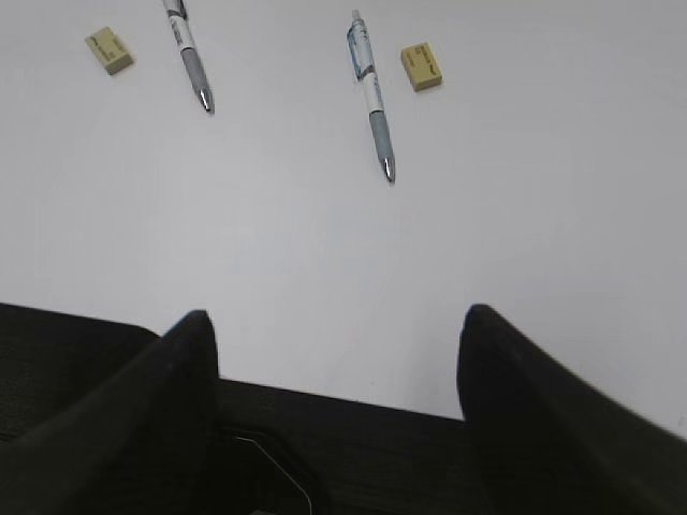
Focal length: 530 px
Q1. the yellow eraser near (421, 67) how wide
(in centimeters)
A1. About 2.3 centimeters, judging by the image.

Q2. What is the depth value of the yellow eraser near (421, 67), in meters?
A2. The yellow eraser near (421, 67) sits about 0.392 meters away.

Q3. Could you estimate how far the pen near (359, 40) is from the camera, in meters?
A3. Looks like 0.403 meters.

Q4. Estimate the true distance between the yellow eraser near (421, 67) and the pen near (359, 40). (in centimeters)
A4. Around 5.3 centimeters, point to point.

